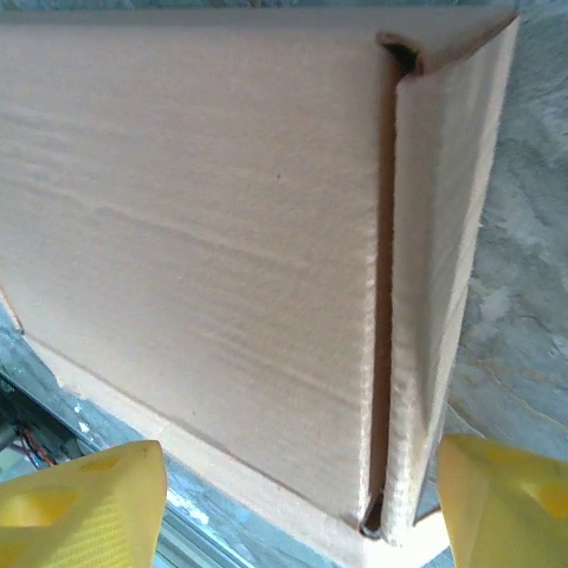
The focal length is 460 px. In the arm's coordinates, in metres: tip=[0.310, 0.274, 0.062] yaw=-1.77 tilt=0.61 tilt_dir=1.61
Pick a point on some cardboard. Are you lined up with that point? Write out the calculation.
Cardboard: at (217, 207)
Going straight down, the gripper lands at: (312, 444)
Offset right in the picture ≈ -0.016 m
Offset up in the picture ≈ 0.051 m
Picture right, in the arm's axes = (cos(yaw), sin(yaw)) = (cos(-1.77), sin(-1.77)) = (-0.198, -0.980)
Picture up, in the arm's axes = (-sin(yaw), cos(yaw)) = (0.980, -0.198)
Move = offset right × picture right + offset up × picture up = -0.016 × (-0.198, -0.980) + 0.051 × (0.980, -0.198) = (0.053, 0.006) m
Target = tip + move = (0.310, 0.274) + (0.053, 0.006) = (0.363, 0.280) m
Distance to move = √(0.053² + 0.006²) = 0.053 m
Lined up (within 0.02 m)? 0.053 ≥ 0.02, so no
